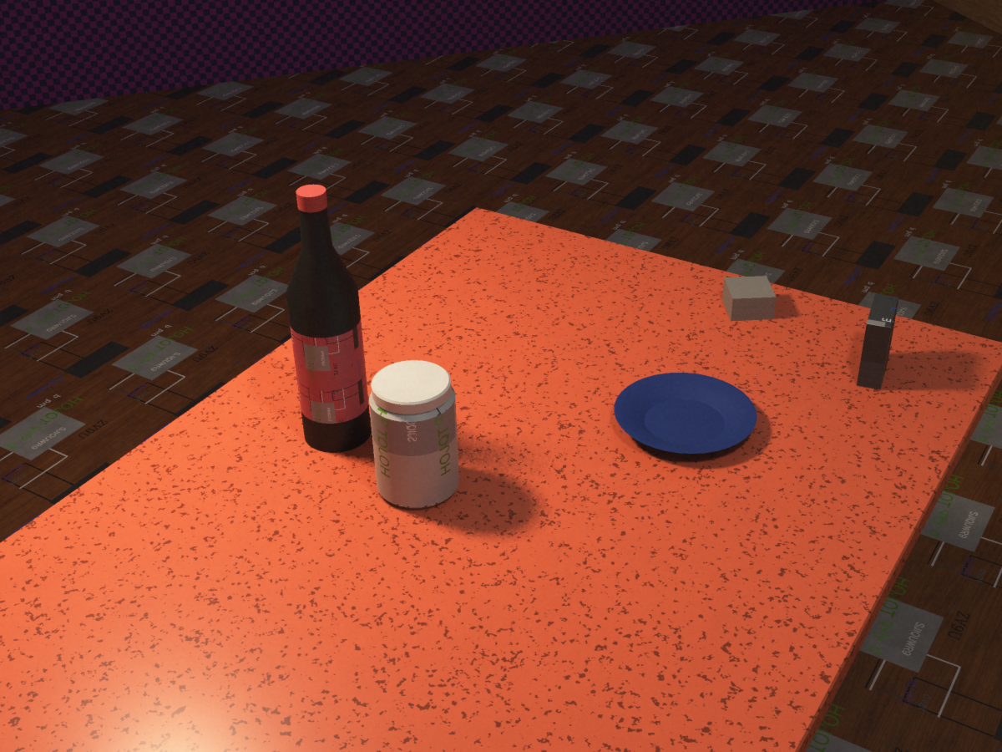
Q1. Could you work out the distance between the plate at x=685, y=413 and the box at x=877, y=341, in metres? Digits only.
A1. 0.24

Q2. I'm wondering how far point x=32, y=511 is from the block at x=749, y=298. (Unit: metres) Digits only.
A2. 1.60

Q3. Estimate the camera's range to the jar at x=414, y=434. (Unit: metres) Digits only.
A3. 1.27

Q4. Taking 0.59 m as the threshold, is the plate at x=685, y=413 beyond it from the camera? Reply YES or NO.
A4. YES

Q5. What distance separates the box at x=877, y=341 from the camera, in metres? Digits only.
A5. 1.47

